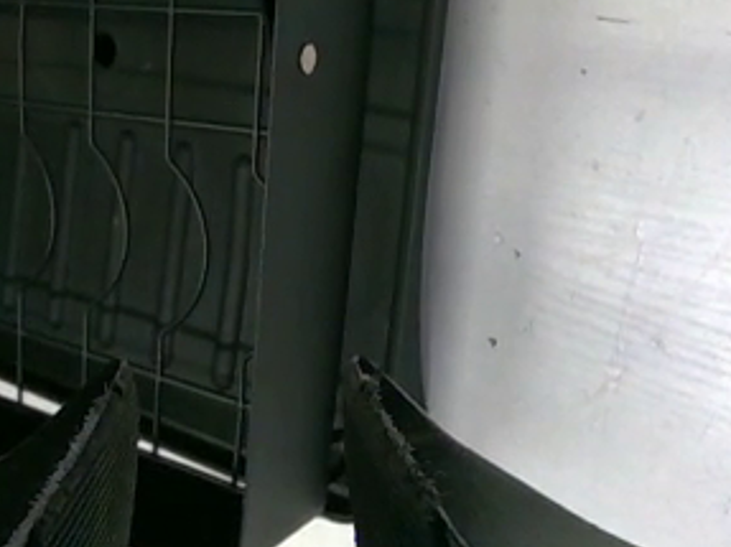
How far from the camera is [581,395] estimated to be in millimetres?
334

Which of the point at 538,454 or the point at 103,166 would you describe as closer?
the point at 538,454

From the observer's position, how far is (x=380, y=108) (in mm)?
303

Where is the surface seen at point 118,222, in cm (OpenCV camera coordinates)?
(-9.8, -2.0, 39.0)

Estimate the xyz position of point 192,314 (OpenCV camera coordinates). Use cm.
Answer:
(-6.6, 1.5, 37.6)

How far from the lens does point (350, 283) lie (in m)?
0.314

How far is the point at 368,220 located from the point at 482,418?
8.9 cm

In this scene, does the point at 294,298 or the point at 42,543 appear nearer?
the point at 42,543

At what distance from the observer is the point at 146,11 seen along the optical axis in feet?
1.201

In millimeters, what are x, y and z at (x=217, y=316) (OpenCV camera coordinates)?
(-55, 16, 371)

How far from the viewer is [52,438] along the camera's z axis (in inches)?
4.30

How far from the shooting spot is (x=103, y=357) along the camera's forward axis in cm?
40.1

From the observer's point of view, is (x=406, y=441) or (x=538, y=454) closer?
(x=406, y=441)

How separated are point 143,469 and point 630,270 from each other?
18.1cm

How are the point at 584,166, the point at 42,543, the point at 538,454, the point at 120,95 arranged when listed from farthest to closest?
the point at 120,95 → the point at 538,454 → the point at 584,166 → the point at 42,543

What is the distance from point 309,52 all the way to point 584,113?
0.329 feet

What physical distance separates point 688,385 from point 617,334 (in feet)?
0.083

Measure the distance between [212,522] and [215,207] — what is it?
114 millimetres

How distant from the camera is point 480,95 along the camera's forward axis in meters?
0.331

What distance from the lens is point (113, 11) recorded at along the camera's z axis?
37.4 cm

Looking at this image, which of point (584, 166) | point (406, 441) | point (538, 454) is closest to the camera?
point (406, 441)

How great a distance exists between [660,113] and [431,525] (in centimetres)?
24.0

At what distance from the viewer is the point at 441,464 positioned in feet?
0.340
